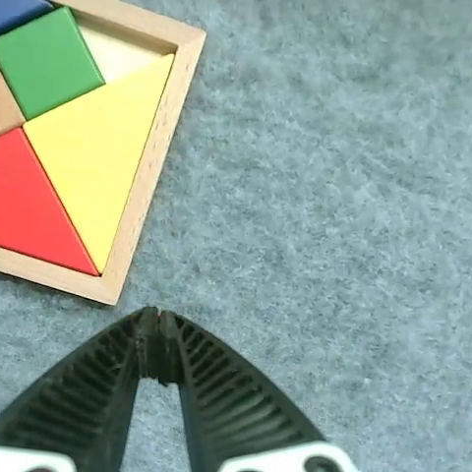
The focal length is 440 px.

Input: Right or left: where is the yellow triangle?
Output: left
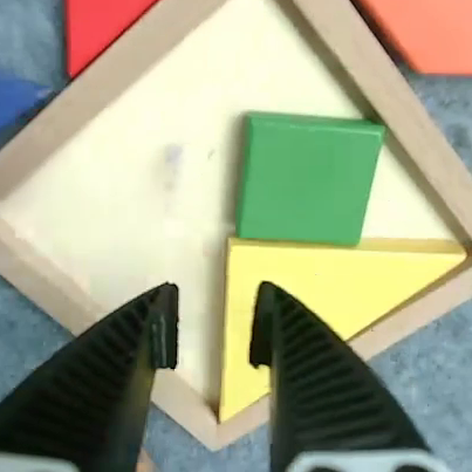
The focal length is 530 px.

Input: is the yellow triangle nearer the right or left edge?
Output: right
